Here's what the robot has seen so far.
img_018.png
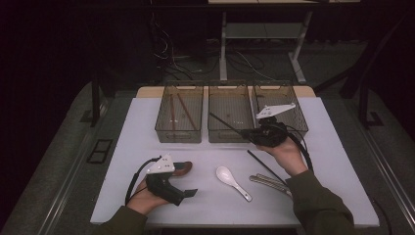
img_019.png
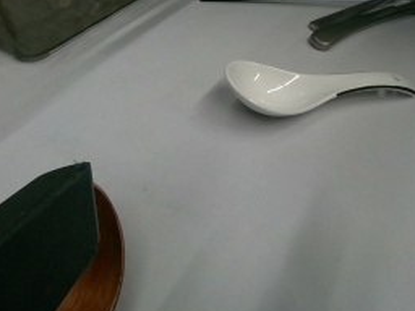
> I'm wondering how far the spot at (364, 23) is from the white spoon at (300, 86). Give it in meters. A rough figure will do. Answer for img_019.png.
The real-world distance between the white spoon at (300, 86) and the spot at (364, 23) is approximately 0.12 m.
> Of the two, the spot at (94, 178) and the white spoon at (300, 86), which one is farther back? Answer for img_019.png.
Looking at the spot at (94, 178) and the white spoon at (300, 86), the one further back is the white spoon at (300, 86).
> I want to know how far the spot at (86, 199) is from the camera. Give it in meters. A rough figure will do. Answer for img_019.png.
In camera coordinates, the spot at (86, 199) has a depth of 0.08 m.
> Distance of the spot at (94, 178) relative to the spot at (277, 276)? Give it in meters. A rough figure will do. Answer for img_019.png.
As the crow flies, the spot at (277, 276) to the spot at (94, 178) is 0.09 m.
